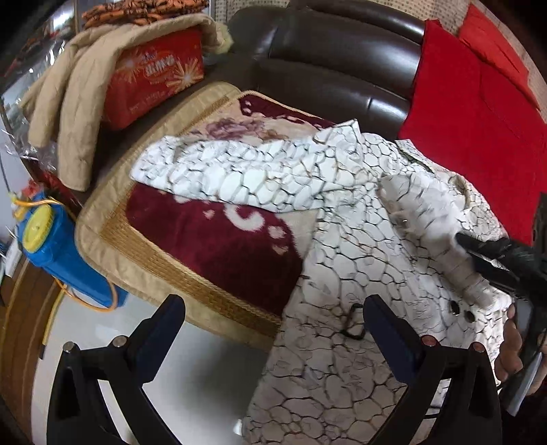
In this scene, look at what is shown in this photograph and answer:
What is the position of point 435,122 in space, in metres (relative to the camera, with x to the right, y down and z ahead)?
(0.429, -0.297, 0.366)

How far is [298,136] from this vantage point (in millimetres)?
391

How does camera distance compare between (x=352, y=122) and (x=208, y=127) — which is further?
(x=208, y=127)

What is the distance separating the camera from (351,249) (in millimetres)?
233

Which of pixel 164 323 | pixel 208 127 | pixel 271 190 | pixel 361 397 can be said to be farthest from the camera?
pixel 208 127

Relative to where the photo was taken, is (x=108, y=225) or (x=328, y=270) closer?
(x=328, y=270)

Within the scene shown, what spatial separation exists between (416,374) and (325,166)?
0.776 feet

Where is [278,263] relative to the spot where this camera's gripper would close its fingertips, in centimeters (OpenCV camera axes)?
(0.8, -0.2, 10.8)

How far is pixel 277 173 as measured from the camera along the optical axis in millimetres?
248

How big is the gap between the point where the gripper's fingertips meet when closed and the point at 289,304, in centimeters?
9.9

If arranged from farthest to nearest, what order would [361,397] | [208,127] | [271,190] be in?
[208,127] → [271,190] → [361,397]

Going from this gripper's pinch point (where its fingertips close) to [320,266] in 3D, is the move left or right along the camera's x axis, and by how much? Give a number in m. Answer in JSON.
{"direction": "right", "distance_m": 0.053}

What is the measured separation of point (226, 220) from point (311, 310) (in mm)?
148

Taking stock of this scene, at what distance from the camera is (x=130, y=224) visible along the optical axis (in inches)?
10.91

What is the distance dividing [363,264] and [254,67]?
0.646 m

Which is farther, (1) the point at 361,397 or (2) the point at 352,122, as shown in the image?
(2) the point at 352,122

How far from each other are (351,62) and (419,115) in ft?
0.809

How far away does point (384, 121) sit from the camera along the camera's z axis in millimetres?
425

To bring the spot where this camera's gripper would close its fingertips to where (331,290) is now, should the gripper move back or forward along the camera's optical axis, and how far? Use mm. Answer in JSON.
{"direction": "forward", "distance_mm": 82}

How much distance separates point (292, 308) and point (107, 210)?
0.334 m

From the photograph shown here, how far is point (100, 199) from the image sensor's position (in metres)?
0.269

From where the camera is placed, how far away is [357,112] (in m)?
0.446

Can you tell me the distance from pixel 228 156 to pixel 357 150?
0.186 meters

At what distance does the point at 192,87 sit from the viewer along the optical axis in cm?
40.2

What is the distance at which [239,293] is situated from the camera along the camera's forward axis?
23.1 centimetres

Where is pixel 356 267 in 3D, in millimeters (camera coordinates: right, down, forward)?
(94, 37, 222)

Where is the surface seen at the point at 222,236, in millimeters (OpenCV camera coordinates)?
(-62, 3, 252)
